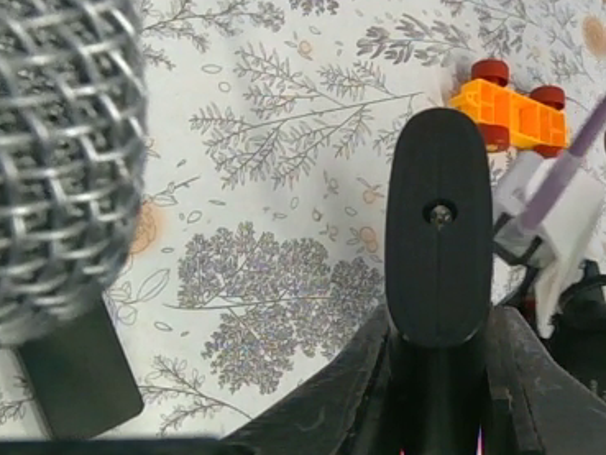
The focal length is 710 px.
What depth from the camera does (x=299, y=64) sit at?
0.428 meters

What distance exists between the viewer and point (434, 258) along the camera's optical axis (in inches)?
3.78

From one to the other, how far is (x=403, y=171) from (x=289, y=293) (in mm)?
305

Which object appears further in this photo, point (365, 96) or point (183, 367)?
point (365, 96)

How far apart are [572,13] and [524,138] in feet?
0.566

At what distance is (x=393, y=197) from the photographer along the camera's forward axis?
0.099 m

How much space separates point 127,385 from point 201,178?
0.359 ft

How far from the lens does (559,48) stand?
1.875ft

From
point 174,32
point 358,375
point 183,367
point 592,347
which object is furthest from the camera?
point 174,32

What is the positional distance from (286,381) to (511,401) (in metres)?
0.307

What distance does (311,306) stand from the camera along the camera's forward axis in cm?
40.7

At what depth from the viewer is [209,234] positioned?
15.06 inches

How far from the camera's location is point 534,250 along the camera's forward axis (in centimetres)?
29.4

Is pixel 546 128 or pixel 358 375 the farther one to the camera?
pixel 546 128

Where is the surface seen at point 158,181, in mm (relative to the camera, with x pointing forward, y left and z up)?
(373, 69, 23)

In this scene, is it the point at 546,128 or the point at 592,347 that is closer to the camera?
the point at 592,347

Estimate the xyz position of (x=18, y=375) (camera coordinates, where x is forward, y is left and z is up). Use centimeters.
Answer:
(32.8, 11.6, -6.2)

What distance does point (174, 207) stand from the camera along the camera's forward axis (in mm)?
376

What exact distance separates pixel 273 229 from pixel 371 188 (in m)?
0.075

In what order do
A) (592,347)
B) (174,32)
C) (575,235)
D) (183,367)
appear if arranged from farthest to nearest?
(174,32) → (183,367) → (592,347) → (575,235)

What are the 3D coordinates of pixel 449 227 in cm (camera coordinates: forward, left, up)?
(9.7, -2.0, 0.0)

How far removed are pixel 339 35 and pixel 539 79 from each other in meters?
0.196

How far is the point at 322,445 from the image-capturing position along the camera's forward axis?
3.08 inches
